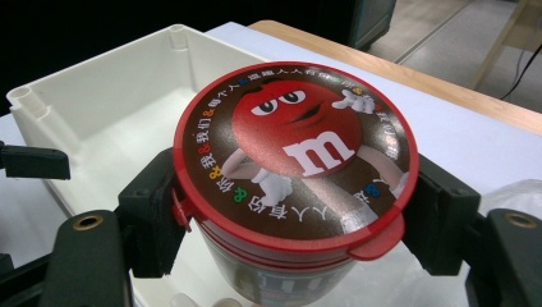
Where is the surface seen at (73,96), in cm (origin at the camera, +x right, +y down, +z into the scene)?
(-20.2, -5.8, 28.3)

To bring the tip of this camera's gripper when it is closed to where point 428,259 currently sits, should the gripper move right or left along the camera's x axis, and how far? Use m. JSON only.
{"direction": "right", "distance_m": 0.035}

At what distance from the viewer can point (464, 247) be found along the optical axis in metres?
0.070

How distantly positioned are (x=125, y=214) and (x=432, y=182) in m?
0.080

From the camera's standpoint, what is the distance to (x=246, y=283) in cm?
8.7

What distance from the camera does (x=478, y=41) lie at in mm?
1863

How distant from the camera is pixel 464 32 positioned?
196.1cm

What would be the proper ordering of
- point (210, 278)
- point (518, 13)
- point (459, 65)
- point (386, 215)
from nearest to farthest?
1. point (386, 215)
2. point (210, 278)
3. point (518, 13)
4. point (459, 65)

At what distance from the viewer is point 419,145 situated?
0.300m

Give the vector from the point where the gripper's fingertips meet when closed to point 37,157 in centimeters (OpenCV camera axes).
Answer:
(-17.7, -0.3, 8.7)

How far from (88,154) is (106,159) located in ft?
0.077

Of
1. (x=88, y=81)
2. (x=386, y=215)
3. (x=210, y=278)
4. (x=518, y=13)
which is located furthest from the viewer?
(x=518, y=13)

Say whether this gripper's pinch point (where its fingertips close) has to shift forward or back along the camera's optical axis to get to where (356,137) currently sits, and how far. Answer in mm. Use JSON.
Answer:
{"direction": "back", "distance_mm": 31}

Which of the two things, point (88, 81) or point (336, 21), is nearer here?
point (88, 81)

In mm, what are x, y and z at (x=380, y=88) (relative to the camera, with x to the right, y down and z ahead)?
(150, -88, 379)

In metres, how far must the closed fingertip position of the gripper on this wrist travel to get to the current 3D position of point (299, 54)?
0.379

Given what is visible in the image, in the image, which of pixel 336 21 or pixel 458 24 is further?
pixel 458 24

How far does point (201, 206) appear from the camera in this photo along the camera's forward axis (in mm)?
67

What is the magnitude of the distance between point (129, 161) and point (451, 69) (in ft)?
6.222

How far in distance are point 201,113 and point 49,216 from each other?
0.262m

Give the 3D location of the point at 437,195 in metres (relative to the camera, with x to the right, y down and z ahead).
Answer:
(0.044, 0.011, 0.072)

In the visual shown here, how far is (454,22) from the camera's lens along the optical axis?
209.1 centimetres

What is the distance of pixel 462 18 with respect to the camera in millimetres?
2131

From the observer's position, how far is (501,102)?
1.232 ft

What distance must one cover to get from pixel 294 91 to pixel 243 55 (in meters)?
0.213

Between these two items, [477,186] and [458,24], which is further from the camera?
[458,24]

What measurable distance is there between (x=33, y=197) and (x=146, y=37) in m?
0.202
